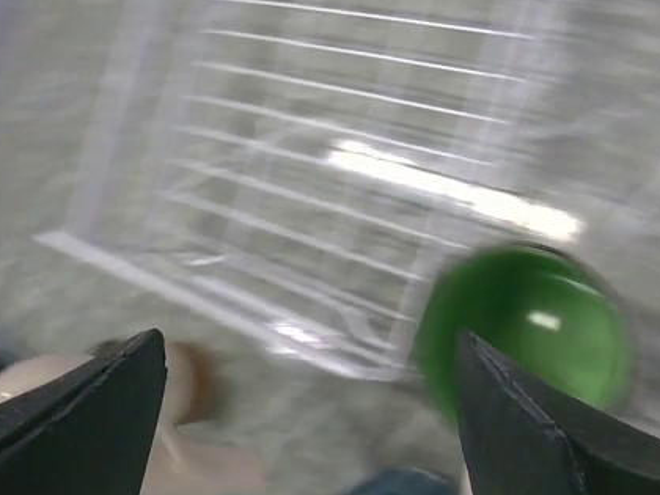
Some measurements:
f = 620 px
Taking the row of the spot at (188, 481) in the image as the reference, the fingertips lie above it.
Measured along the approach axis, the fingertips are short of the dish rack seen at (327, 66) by 35 cm.
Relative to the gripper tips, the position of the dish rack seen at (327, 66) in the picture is higher.
